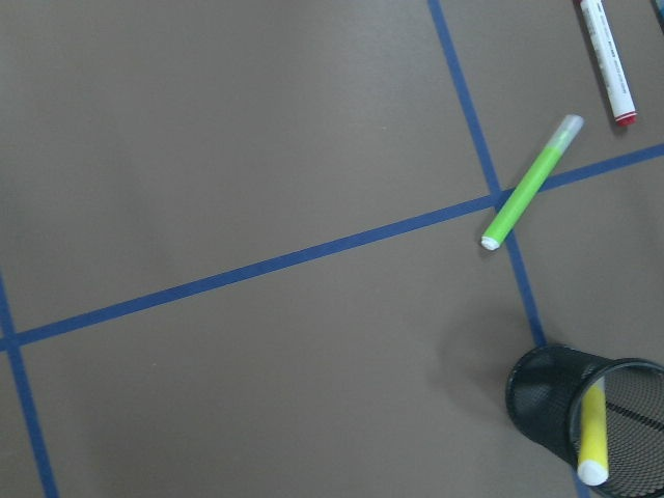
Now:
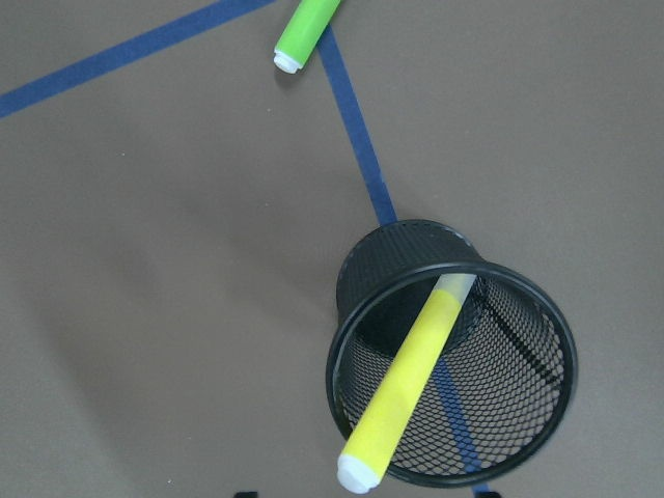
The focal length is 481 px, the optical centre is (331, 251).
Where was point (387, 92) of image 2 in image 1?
[544, 264]
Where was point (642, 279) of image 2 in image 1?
out of view
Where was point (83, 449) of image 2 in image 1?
out of view
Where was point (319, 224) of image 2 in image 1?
[495, 344]
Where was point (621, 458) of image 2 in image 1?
out of view
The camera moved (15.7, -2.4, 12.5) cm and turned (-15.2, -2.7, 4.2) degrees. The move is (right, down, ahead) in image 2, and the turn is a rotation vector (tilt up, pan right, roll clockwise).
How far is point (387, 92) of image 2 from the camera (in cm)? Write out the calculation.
Same point in image 1: (544, 264)
Lens distortion: small
Corrected for the turn = (544, 264) rotated by (15.2, 2.7, -4.2) degrees = (575, 115)
Shift in x = 575 - 387 = 188 px
Pixels from centre = 575 - 331 = 244 px
Depth = (focal length * move right - pixels from centre * move ahead) / shift = (481 * 15.7 - 244 * 12.5) / 188 = (7551.7 - 3050) / 188 = 4501.7 / 188 = 23.9 cm
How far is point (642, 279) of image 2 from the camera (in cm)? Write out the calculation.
Same point in image 1: out of view, so can't triangulate
Depth by eye ≈ 26.2 cm
